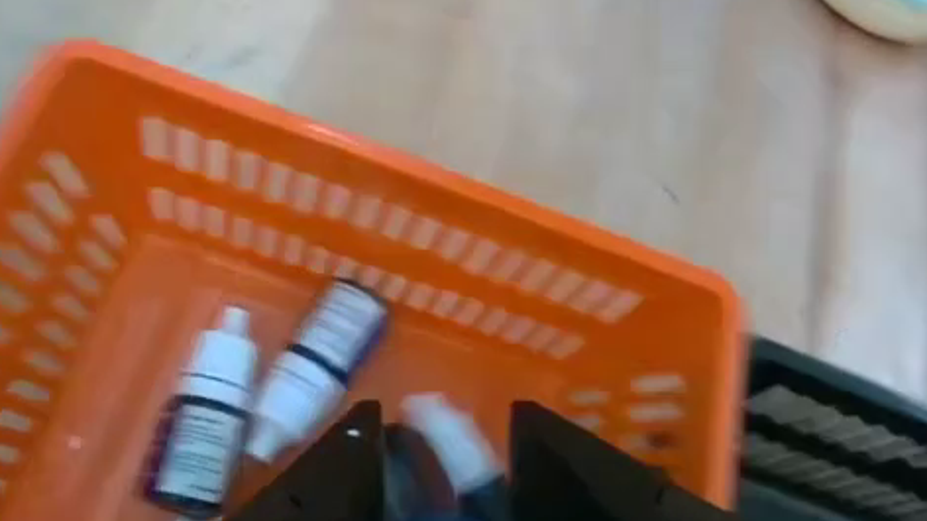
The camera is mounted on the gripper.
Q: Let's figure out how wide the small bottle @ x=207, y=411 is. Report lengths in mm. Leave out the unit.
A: 18
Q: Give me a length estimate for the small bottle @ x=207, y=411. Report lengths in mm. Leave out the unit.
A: 49
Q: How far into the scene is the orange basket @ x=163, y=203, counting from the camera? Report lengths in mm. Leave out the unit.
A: 160
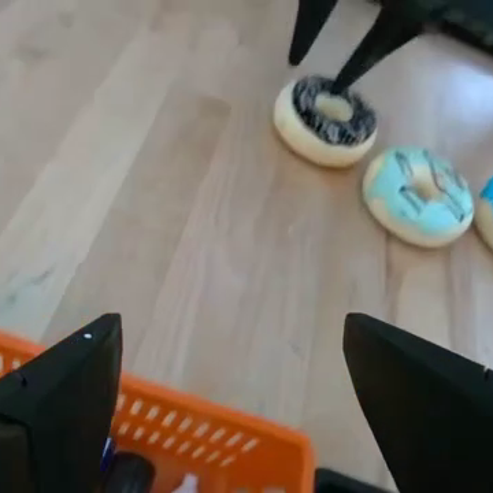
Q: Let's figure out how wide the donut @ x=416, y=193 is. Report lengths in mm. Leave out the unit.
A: 78
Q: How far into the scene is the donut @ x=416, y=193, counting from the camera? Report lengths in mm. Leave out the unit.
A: 311
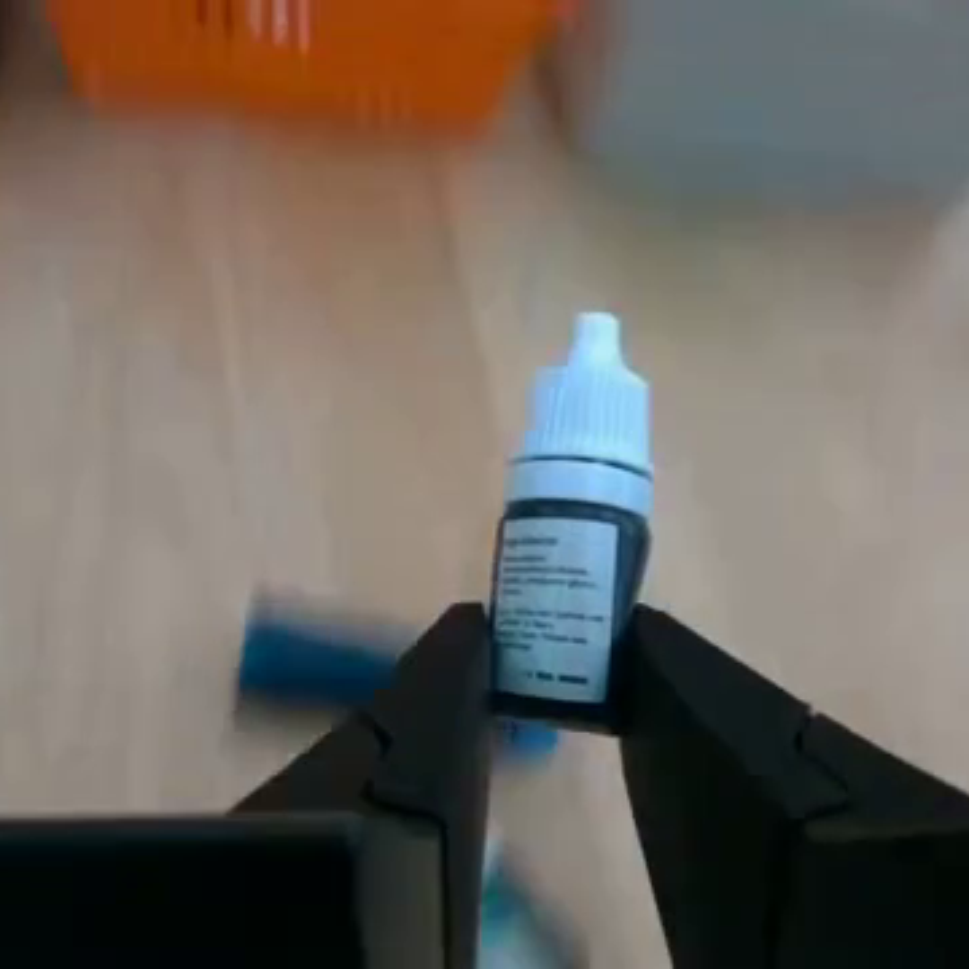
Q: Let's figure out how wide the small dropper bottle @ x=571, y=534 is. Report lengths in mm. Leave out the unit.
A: 16
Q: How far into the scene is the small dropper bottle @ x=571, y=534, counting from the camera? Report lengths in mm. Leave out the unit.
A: 96
